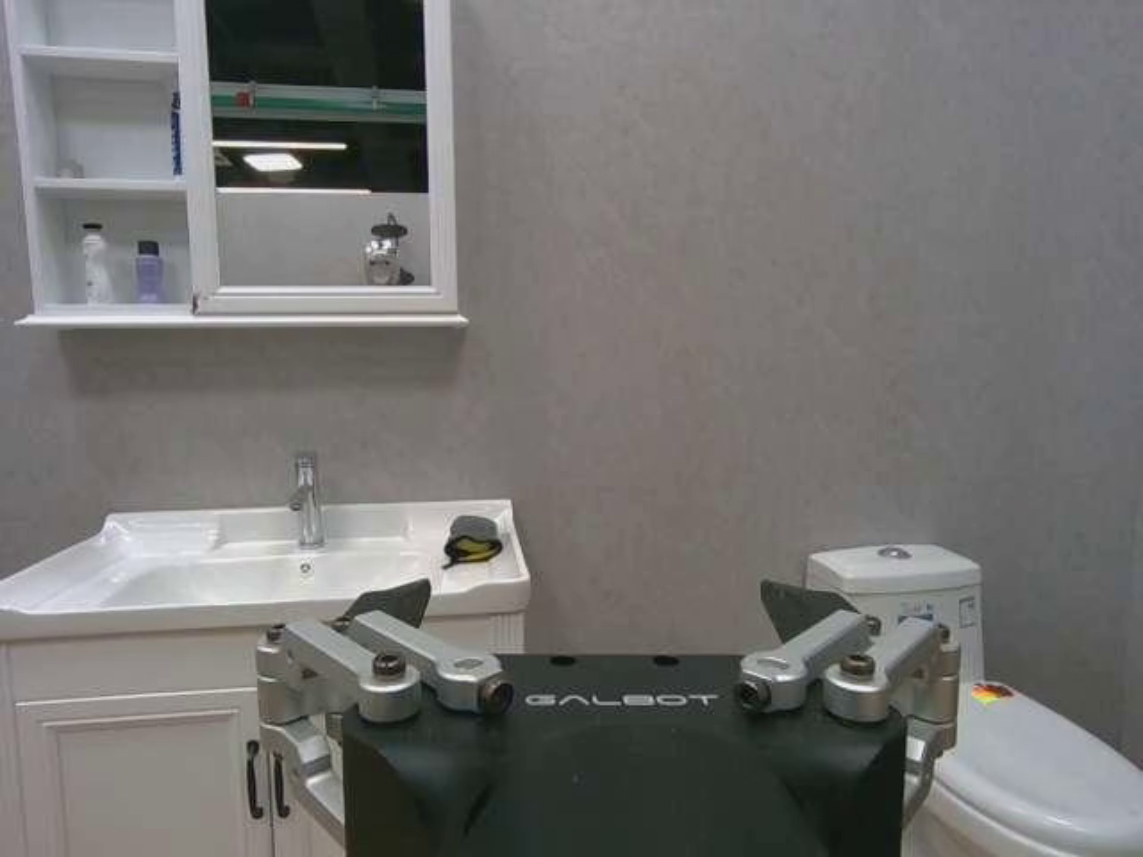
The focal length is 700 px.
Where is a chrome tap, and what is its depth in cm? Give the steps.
Pixel: (304, 500)
Opposite edges: (300, 454), (309, 548)
Apparent span = sqrt((309 - 300)**2 + (548 - 454)**2) = 94 px
Real span ~ 19.1 cm
Depth = focal length * real span / apparent span = 700 * 19.1 / 94 = 142.2 cm
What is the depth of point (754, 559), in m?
1.58
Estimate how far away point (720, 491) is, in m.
1.55
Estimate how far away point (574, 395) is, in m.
1.48
